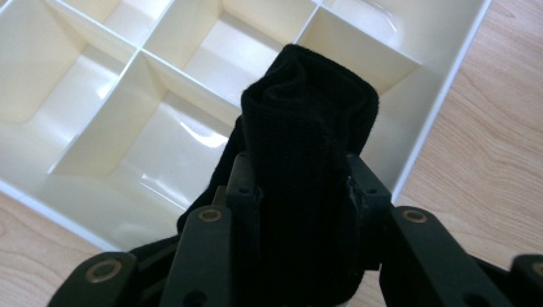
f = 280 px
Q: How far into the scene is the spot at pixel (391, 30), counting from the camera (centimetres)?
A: 19.0
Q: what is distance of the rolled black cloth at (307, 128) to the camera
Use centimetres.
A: 7.7
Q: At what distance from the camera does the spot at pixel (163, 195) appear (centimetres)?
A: 16.2
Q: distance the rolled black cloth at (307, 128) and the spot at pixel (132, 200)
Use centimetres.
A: 12.6
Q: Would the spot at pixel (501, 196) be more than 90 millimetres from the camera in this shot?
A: Yes
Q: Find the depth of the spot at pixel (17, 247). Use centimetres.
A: 15.1
